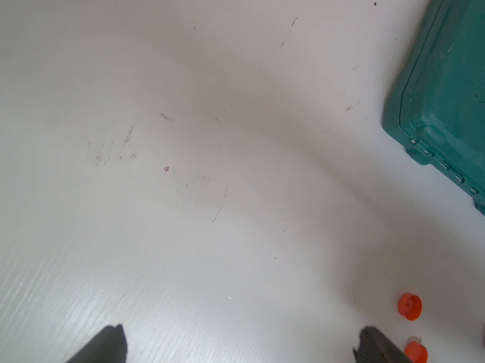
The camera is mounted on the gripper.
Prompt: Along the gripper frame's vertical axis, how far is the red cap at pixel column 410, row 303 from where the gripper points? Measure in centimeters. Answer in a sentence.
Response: Shift 16 centimetres down.

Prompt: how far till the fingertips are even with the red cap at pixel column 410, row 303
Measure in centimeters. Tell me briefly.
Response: About 15 centimetres along the axis.

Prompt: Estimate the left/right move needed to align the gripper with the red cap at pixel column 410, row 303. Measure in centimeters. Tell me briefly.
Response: 19 centimetres to the right, approximately.

